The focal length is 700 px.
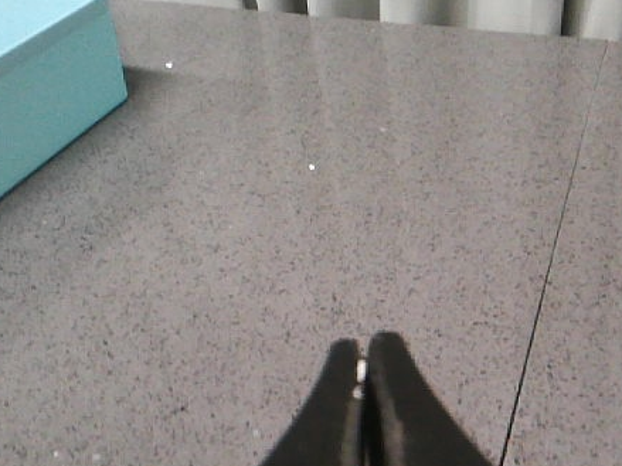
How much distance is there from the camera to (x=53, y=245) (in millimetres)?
506

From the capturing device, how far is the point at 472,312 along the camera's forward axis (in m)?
0.409

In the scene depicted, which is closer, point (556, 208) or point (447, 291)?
point (447, 291)

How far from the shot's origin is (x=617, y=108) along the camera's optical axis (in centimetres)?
54.9

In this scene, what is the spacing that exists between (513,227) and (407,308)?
0.329 ft

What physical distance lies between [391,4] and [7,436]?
0.538 meters

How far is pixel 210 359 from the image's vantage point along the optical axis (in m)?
0.409

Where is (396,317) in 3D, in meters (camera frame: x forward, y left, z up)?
(0.413, -0.050, -0.050)

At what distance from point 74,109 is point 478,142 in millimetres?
334

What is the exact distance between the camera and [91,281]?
0.473 meters

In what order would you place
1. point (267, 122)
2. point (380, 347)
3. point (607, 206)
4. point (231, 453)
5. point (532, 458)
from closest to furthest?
point (380, 347) < point (532, 458) < point (231, 453) < point (607, 206) < point (267, 122)

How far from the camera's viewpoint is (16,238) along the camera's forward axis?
51.7 cm

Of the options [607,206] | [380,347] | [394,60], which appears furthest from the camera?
[394,60]

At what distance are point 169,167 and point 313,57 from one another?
0.204 m

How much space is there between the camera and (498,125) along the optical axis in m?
0.552

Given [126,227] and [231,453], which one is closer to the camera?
[231,453]

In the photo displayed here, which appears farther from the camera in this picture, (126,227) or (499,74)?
(499,74)

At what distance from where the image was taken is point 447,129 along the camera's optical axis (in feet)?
1.824

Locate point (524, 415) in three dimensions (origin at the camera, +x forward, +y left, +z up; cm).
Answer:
(35.3, -10.8, -9.2)

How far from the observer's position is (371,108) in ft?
1.958

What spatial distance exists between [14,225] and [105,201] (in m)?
0.064

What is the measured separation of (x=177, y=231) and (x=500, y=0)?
15.55 inches

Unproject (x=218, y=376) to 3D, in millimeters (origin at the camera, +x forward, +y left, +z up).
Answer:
(399, 51, -79)
